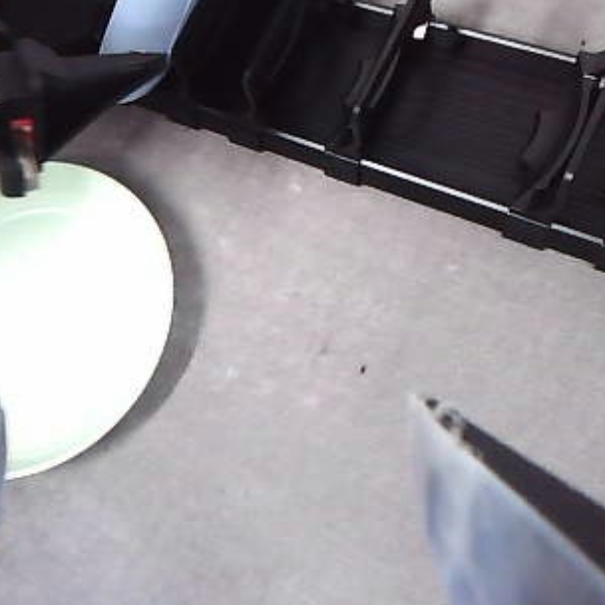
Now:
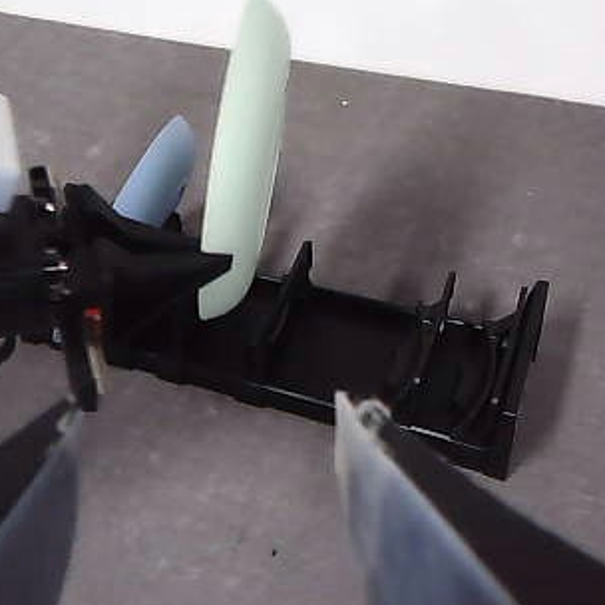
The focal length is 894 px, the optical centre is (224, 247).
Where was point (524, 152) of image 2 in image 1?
out of view
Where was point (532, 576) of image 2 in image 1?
on the gripper
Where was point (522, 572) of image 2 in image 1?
on the gripper
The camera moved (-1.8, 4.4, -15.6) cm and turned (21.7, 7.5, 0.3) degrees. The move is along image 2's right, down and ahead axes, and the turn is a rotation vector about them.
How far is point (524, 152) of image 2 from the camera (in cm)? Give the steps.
In image 1: out of view, so can't triangulate
Estimated depth ≈ 83.2 cm
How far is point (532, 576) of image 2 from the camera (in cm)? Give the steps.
In image 1: it moves with the camera, so can't triangulate
Estimated depth ≈ 8.3 cm
